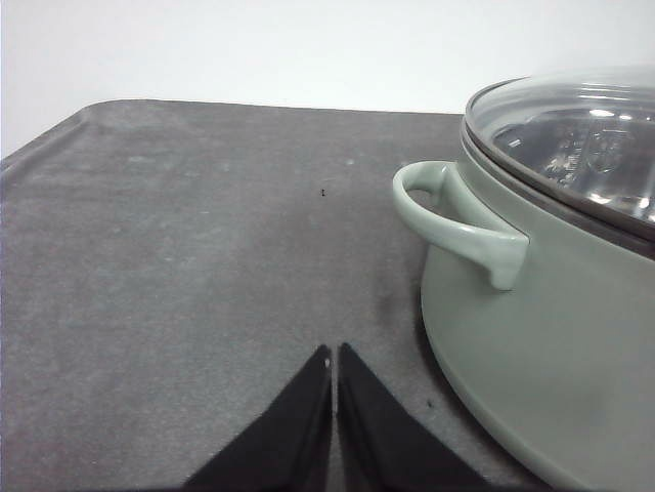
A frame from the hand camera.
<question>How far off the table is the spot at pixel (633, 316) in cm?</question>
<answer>11.8cm</answer>
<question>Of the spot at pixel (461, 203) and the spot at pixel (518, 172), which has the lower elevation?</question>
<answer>the spot at pixel (461, 203)</answer>
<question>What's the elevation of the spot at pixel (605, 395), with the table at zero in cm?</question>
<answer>8.5cm</answer>
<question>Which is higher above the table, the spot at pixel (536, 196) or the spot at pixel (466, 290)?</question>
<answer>the spot at pixel (536, 196)</answer>
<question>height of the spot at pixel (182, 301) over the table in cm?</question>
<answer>0.0cm</answer>
